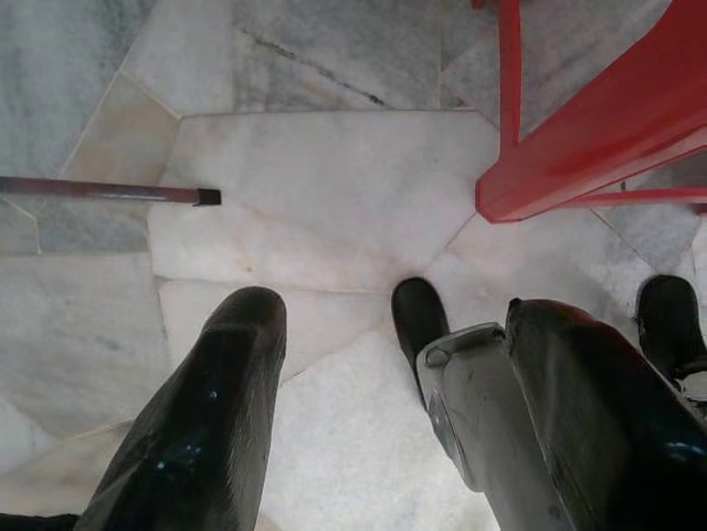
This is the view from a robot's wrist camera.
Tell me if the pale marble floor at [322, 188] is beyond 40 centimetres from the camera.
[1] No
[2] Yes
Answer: 2
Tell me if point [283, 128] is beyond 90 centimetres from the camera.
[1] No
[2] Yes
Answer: 1
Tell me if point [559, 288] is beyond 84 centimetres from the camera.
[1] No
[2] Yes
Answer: 1
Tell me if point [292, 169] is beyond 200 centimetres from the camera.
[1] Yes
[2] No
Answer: 2
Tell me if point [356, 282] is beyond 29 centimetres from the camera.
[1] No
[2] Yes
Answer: 2
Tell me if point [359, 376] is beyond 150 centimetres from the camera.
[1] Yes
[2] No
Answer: 2
